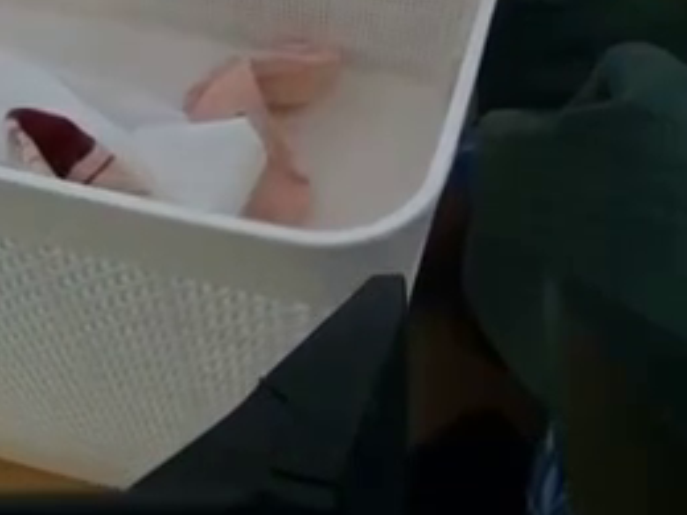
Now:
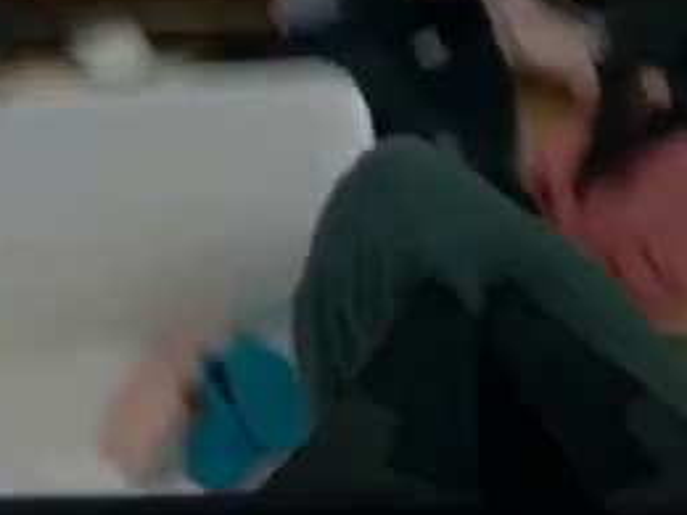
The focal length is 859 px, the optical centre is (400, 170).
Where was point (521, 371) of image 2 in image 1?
on the gripper
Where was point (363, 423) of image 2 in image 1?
on the gripper
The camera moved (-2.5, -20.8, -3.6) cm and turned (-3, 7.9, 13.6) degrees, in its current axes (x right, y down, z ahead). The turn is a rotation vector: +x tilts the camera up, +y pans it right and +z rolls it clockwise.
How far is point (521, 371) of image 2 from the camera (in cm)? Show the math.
Match in image 1: it moves with the camera, so can't triangulate
Depth ≈ 7.9 cm
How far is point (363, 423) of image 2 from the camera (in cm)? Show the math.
Match in image 1: it moves with the camera, so can't triangulate
Depth ≈ 6.8 cm
